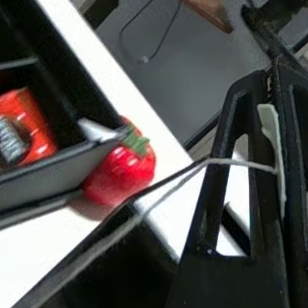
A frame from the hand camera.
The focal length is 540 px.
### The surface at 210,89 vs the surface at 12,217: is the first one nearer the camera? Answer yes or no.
No.

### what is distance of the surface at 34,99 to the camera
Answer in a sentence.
In this image, the depth of the surface at 34,99 is roughly 0.419 m.

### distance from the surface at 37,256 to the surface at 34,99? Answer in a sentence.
As the crow flies, the surface at 37,256 to the surface at 34,99 is 0.115 m.

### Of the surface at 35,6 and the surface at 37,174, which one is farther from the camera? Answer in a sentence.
Given the surface at 37,174 and the surface at 35,6, the farther one from the lens is the surface at 35,6.

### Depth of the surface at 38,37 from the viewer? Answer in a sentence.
From the lens, the surface at 38,37 is about 0.447 m away.

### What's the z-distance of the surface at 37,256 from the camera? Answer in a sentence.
The surface at 37,256 appears at a camera distance of 0.406 m.

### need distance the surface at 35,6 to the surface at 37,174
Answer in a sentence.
The Euclidean distance from the surface at 35,6 to the surface at 37,174 measures 0.157 m.

